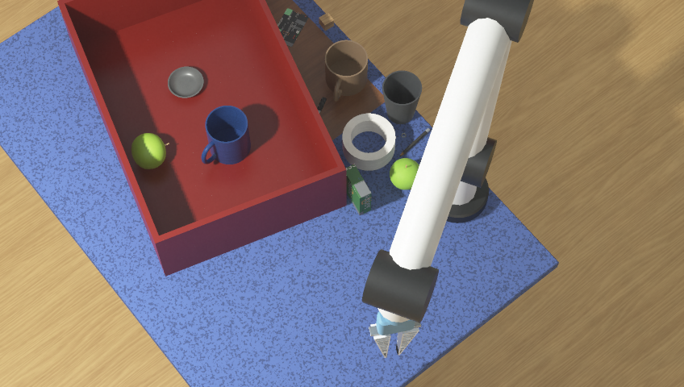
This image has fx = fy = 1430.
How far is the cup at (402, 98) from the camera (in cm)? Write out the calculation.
Real size ≈ 11.5 cm
Opposite edges: (402, 70), (402, 123)
Apparent size = 123 − 70 = 53 px
Depth = focal length × real size ÷ apparent size = 1430 × 11.5 ÷ 53 = 310.3 cm
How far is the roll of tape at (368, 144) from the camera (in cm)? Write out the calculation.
Real size ≈ 12.0 cm
Opposite edges: (368, 114), (368, 170)
Apparent size = 170 − 114 = 56 px
Depth = focal length × real size ÷ apparent size = 1430 × 12.0 ÷ 56 = 306.4 cm
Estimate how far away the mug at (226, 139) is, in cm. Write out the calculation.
Real size ≈ 12.2 cm
Opposite edges: (226, 106), (226, 164)
Apparent size = 164 − 106 = 58 px
Depth = focal length × real size ÷ apparent size = 1430 × 12.2 ÷ 58 = 300.8 cm
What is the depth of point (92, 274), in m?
3.83
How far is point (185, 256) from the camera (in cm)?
285.6
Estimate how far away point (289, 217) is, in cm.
289.7
